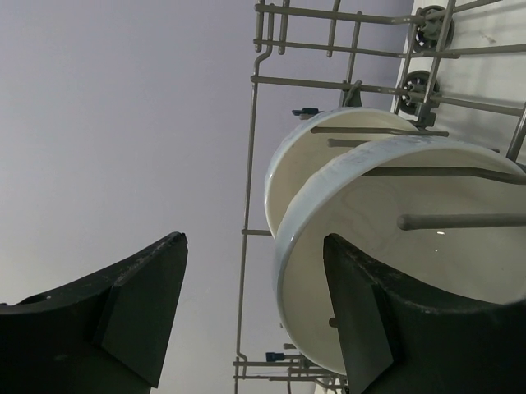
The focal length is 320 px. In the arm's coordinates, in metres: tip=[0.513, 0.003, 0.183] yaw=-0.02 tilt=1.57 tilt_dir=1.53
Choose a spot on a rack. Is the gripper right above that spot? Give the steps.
Rack: pixel (431, 22)
Where the gripper would land: (428, 248)
Error right in the picture ≈ 0.046 m
Error up in the picture ≈ 0.170 m
Picture right, in the arm's axes = (cos(yaw), sin(yaw)) = (cos(-0.02), sin(-0.02)) = (1.000, -0.020)
Picture up, in the arm's axes = (-sin(yaw), cos(yaw)) = (0.020, 1.000)
Move = error right × picture right + error up × picture up = 0.046 × (1.000, -0.020) + 0.170 × (0.020, 1.000) = (0.049, 0.169) m
Target = tip + move = (0.513, 0.003) + (0.049, 0.169) = (0.562, 0.172) m
Length of the move = √(0.049² + 0.169²) = 0.176 m
Lined up (within 0.02 m)? 0.176 ≥ 0.02, so no
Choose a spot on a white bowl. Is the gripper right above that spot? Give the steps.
White bowl: pixel (475, 263)
Where the gripper would land: (428, 248)
Error right in the picture ≈ 0.006 m
Error up in the picture ≈ -0.011 m
Picture right, in the arm's axes = (cos(yaw), sin(yaw)) = (cos(-0.02), sin(-0.02)) = (1.000, -0.020)
Picture up, in the arm's axes = (-sin(yaw), cos(yaw)) = (0.020, 1.000)
Move = error right × picture right + error up × picture up = 0.006 × (1.000, -0.020) + (-0.011) × (0.020, 1.000) = (0.006, -0.011) m
Target = tip + move = (0.513, 0.003) + (0.006, -0.011) = (0.519, -0.008) m
Length of the move = √(0.006² + (-0.011)²) = 0.013 m
Lined up (within 0.02 m)? 0.013 < 0.02, so yes
